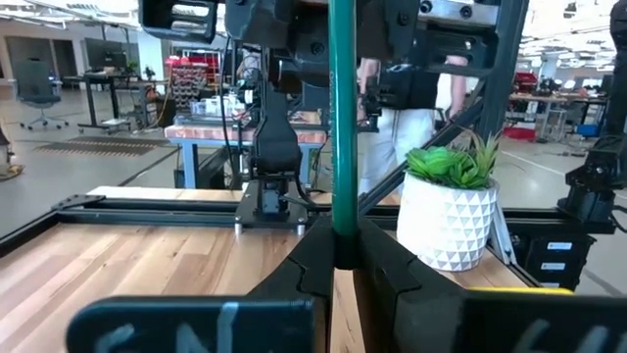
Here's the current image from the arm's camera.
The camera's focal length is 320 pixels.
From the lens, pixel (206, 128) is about 1.52 m away.
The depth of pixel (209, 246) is 0.49 m.
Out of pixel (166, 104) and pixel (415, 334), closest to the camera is pixel (415, 334).
